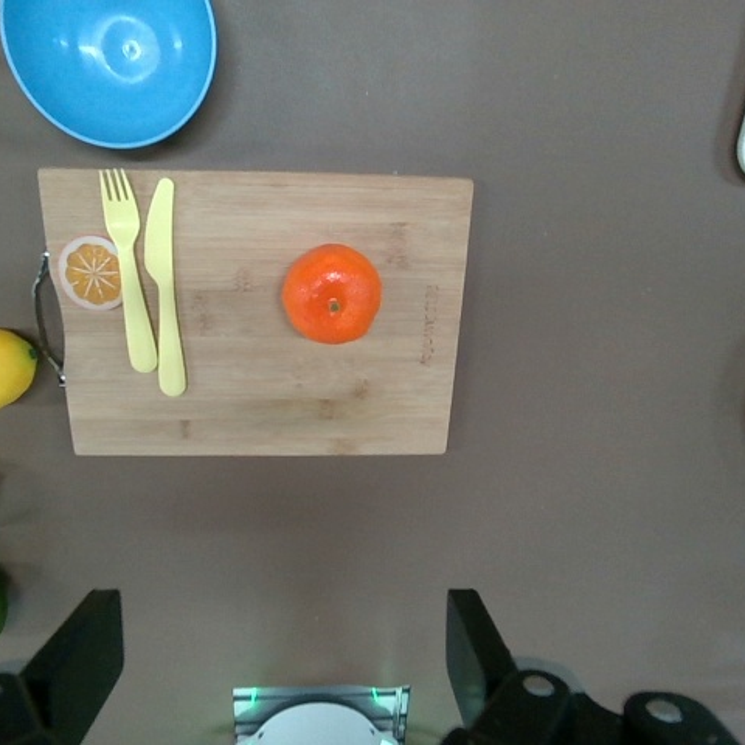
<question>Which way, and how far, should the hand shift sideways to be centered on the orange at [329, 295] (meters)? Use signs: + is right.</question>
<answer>0.015</answer>
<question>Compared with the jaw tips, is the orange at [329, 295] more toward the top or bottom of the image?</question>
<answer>top</answer>
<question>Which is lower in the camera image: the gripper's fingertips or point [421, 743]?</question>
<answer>point [421, 743]</answer>
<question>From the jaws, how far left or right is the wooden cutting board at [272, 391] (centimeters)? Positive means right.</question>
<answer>-3.4</answer>
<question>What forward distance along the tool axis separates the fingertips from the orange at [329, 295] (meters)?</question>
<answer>0.279</answer>
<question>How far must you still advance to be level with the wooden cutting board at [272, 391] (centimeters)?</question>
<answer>35.4</answer>
